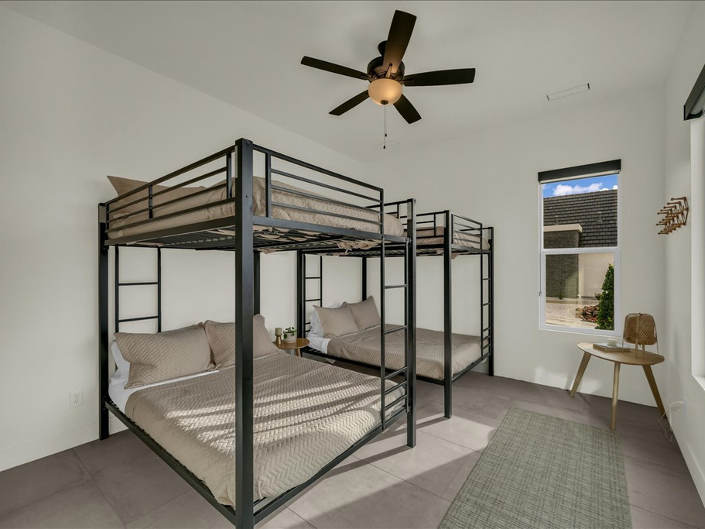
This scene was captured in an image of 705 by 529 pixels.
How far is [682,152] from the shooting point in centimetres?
225

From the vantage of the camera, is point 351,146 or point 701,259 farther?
point 351,146

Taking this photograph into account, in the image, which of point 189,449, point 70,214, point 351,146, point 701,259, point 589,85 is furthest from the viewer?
point 351,146

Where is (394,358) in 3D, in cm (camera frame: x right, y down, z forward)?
(42, 93, 321)

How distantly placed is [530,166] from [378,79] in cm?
244

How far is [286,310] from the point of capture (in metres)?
3.99

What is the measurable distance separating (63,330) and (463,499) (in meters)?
2.94

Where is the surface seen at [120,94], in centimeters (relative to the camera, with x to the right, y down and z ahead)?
(-187, -138, 267)

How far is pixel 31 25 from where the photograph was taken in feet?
7.48

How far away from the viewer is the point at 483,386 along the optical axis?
364 cm

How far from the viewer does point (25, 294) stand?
88.9 inches

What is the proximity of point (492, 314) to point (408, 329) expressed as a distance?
78.1 inches

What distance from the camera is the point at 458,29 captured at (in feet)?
7.50

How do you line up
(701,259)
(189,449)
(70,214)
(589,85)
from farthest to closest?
(589,85)
(70,214)
(701,259)
(189,449)

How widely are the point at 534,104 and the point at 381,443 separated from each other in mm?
3588

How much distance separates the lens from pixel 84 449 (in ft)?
7.91

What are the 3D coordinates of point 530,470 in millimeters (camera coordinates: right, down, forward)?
(1176, 1357, 2122)

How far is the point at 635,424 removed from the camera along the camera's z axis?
270cm

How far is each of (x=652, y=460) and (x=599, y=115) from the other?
315cm

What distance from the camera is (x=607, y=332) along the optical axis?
3.34 m

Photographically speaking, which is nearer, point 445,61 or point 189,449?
point 189,449

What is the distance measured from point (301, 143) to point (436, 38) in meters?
2.23

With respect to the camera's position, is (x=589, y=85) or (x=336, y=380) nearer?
(x=336, y=380)
